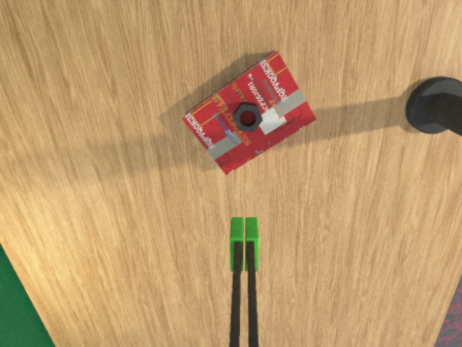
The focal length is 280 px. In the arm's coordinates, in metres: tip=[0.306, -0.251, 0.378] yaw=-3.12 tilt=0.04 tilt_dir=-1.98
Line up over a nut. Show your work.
Nut: at (247, 125)
Going straight down, the gripper lands at: (241, 113)
Error right in the picture ~ 0.009 m
Error up in the picture ~ -0.015 m
Picture right, in the arm's axes = (cos(yaw), sin(yaw)) = (cos(-3.12), sin(-3.12)) = (-1.000, -0.022)
Picture up, in the arm's axes = (-sin(yaw), cos(yaw)) = (0.022, -1.000)
Move = error right * picture right + error up * picture up = 0.009 * (-1.000, -0.022) + (-0.015) * (0.022, -1.000) = (-0.009, 0.015) m
Target = tip + move = (0.306, -0.251) + (-0.009, 0.015) = (0.297, -0.236) m
Length of the move = sqrt((-0.009)**2 + 0.015**2) = 0.017 m
Lined up to begin with (within 0.02 m)? 0.017 < 0.02, so yes
